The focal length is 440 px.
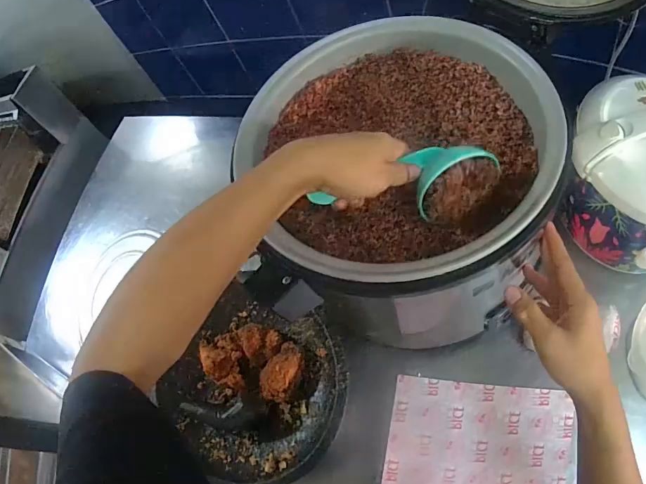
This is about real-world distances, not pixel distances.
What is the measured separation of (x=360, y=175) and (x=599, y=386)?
0.909 feet

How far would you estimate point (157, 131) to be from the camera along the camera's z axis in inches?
47.37

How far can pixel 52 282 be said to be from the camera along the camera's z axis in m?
0.96

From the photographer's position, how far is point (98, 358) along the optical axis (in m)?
0.27

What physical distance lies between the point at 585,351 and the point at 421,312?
0.938 feet

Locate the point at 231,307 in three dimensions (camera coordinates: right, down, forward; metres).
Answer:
(-0.152, 0.106, 0.699)

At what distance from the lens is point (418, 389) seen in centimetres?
60.0

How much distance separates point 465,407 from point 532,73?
0.46 m

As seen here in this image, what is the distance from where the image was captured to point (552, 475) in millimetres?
483

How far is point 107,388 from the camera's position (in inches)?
10.66

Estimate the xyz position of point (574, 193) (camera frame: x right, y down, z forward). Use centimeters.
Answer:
(34.7, -7.3, 52.9)

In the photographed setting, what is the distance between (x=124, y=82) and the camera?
1.15 meters

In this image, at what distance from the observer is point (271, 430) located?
0.62m

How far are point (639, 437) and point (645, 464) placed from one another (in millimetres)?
51

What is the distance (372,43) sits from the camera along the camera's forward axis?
52.9cm

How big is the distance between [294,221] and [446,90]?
269 mm

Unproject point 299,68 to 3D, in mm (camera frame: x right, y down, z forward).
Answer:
(-36, -221, 525)
